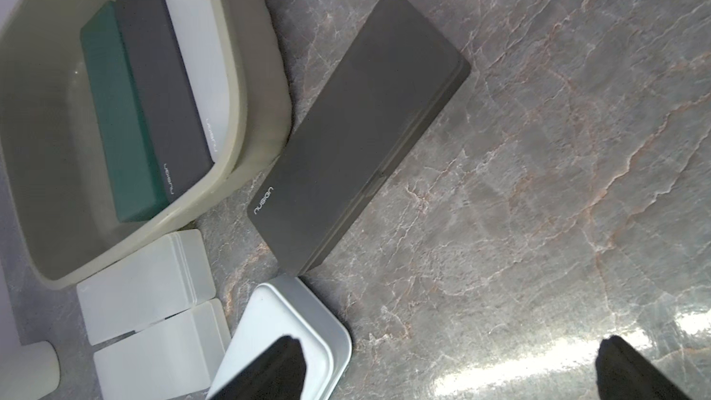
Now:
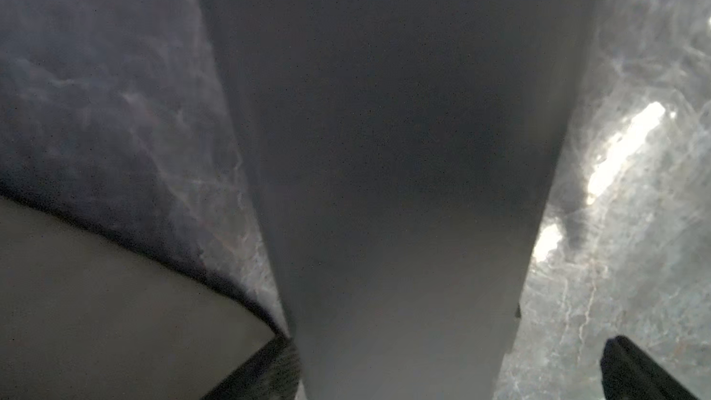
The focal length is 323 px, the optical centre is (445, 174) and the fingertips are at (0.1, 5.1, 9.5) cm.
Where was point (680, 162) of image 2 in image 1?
[471, 171]
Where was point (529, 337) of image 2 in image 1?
[376, 229]
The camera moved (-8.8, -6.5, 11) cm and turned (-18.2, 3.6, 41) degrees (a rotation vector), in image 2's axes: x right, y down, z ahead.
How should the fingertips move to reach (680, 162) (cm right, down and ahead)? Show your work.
In image 1: (471, 171)
Lens distortion: small
Corrected for the turn = (471, 171) rotated by (18.2, -3.6, -41) degrees = (407, 63)
Disparity in x = 407 - 680 = -273 px
Pixels from centre = 407 - 445 = -38 px
Depth = (focal length * move right - pixels from centre * move ahead) / disparity = (323 * (-8.8) - (-38) * 11) / (-273) = (-2842.4 - (-418)) / (-273) = -2424.4 / (-273) = 8.9 cm
Right of the camera = (x - centre x) * depth / focal length = (680 - 445) * 8.9 / 323 = 6.5 cm
Down from the camera = (y - centre y) * depth / focal length = (162 - 174) * 8.9 / 323 = -0.3 cm
Offset = (right, down, depth) - fingertips = (6.5, -0.3, 8.9) - (0.1, 5.1, 9.5) = (6.4, -5.4, -0.6) cm
Would closing now pinch that exact spot? no
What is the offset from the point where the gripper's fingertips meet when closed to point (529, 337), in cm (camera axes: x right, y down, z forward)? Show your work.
In image 1: (376, 229)
Lens distortion: small
Corrected for the turn = (376, 229) rotated by (18.2, -3.6, -41) degrees = (376, 173)
Disparity in y = 173 - 337 = -164 px
Pixels from centre = 173 - 174 = -1 px
Depth = (focal length * move down - pixels from centre * move ahead) / disparity = (323 * (-6.5) - (-1) * 11) / (-164) = (-2099.5 - (-11)) / (-164) = -2088.5 / (-164) = 12.7 cm
Right of the camera ≈ 3.3 cm
Down from the camera ≈ 6.0 cm
Offset = (right, down, depth) - fingertips = (3.3, 6.0, 12.7) - (0.1, 5.1, 9.5) = (3.2, 0.9, 3.2) cm
Would closing now pinch that exact spot? no
